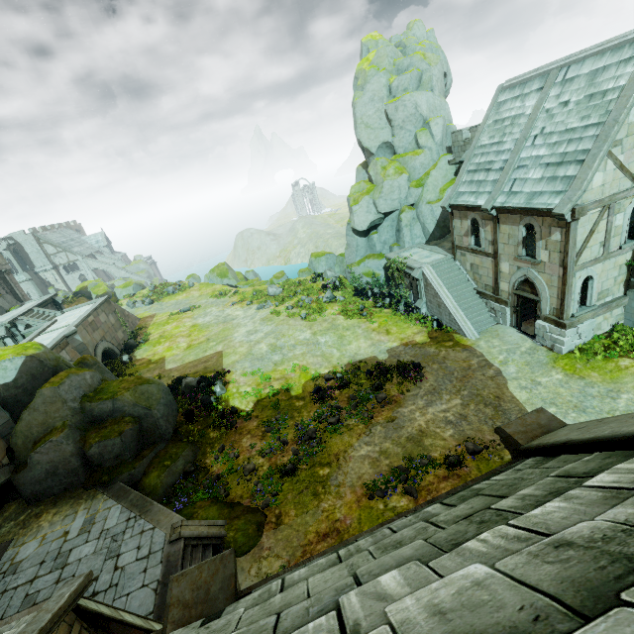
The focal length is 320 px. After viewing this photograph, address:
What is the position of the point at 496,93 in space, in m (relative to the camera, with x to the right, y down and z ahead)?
(11.10, -13.79, 19.56)

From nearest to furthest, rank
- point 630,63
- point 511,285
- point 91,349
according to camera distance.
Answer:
point 630,63 → point 511,285 → point 91,349

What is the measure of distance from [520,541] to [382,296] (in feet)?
86.7

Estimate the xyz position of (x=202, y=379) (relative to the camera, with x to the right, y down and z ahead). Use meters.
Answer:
(-7.50, 4.12, 20.78)

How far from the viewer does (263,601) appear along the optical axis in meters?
3.24

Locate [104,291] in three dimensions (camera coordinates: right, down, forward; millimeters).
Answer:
(-32091, -3815, 47875)

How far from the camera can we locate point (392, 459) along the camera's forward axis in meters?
13.9

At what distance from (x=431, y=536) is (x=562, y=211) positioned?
15.8 m

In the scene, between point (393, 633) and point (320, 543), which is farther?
point (320, 543)

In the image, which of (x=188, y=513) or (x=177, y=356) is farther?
(x=177, y=356)

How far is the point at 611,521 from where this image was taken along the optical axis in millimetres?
1854

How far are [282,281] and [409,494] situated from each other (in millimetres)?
27576

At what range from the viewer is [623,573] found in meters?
1.42

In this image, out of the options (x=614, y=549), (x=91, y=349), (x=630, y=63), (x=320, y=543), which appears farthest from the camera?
(x=91, y=349)

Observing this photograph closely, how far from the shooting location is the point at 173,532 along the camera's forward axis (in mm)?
12164

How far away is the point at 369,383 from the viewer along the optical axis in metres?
18.8

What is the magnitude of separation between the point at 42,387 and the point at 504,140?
27998 millimetres

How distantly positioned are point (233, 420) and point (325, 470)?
6654 millimetres

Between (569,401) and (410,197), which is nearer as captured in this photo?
(569,401)

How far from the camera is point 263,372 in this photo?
21297mm

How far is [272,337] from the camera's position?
24984 millimetres

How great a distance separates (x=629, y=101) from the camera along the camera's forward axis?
41.5 ft

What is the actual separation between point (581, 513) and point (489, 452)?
12.9m
